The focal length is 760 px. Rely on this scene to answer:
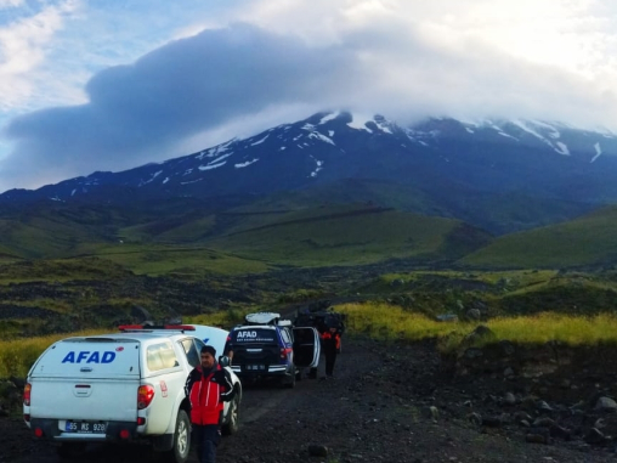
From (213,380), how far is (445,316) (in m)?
32.1

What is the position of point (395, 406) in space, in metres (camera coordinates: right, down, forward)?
(2.02, 4.10, 17.93)

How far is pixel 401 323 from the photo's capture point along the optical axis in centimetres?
3844

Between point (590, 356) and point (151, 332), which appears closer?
point (151, 332)

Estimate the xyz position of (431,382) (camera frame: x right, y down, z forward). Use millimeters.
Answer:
(3484, 4285, 21856)

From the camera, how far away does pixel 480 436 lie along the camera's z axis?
13.8m

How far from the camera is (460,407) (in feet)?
58.0

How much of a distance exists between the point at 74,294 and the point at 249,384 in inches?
1843

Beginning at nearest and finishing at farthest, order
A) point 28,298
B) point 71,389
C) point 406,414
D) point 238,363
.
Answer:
point 71,389 → point 406,414 → point 238,363 → point 28,298

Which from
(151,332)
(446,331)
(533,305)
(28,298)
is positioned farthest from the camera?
(28,298)

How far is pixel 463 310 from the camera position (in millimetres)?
43880

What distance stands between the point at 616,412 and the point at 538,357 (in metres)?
4.07

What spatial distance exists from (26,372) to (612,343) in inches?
590

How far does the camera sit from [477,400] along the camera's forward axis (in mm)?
18643

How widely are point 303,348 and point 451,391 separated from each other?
17.8 feet

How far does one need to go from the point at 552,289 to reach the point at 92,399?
38407 millimetres

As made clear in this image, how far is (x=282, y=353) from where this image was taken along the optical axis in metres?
21.3

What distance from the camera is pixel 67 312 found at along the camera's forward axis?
171 feet

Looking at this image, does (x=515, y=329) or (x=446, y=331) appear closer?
(x=515, y=329)

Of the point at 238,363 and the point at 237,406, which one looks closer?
the point at 237,406

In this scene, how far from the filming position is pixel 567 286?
45.1 metres

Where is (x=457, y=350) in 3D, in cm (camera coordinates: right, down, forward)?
(431, 347, 2245)

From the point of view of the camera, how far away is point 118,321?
50.3 meters
